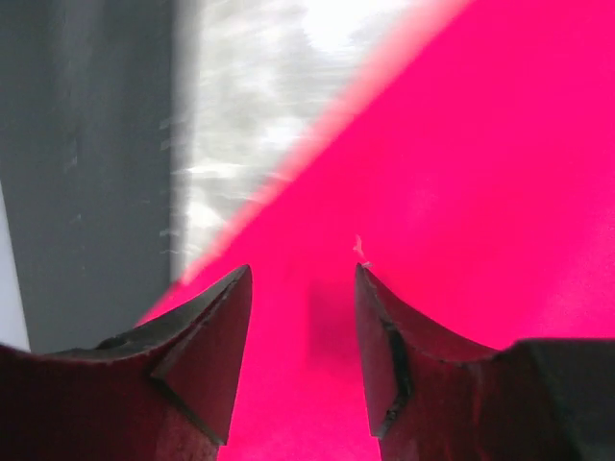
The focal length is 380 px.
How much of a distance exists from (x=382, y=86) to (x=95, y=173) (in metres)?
0.171

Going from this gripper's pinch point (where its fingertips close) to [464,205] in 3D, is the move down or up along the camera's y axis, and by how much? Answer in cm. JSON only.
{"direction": "up", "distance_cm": 2.9}

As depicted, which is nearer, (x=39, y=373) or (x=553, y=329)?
(x=39, y=373)

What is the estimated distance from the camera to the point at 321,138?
0.609 feet

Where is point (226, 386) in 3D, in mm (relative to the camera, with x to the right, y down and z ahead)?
(-26, 46, 108)

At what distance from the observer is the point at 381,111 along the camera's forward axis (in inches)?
6.82

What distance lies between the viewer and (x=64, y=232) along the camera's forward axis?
0.793 feet

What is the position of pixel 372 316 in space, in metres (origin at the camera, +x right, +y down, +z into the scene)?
(0.015, 0.024, 0.101)

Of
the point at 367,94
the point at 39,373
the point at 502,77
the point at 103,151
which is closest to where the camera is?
the point at 39,373

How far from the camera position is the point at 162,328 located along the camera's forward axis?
0.281ft

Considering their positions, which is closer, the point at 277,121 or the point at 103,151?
the point at 277,121

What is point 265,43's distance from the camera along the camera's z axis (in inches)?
6.97

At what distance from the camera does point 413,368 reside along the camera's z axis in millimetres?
62

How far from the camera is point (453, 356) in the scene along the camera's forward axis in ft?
0.212

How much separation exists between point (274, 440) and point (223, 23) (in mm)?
220

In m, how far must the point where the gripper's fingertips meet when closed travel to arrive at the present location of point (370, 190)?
0.057

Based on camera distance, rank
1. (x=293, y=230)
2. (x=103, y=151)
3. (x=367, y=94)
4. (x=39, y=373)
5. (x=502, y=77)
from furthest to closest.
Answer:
(x=103, y=151) → (x=293, y=230) → (x=367, y=94) → (x=502, y=77) → (x=39, y=373)

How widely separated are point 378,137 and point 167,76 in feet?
0.367

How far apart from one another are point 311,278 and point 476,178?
9.0 centimetres

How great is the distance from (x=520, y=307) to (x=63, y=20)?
264mm

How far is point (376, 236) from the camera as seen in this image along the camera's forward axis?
0.593 ft

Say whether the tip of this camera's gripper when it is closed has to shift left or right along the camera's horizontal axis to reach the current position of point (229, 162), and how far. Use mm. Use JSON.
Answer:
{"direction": "left", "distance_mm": 41}

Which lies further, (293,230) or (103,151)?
(103,151)

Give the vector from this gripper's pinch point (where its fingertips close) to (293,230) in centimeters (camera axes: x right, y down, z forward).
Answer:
(-0.6, -1.8, 4.5)

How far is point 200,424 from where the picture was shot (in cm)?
8.5

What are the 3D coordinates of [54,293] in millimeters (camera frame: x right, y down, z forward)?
(-183, 46, 263)
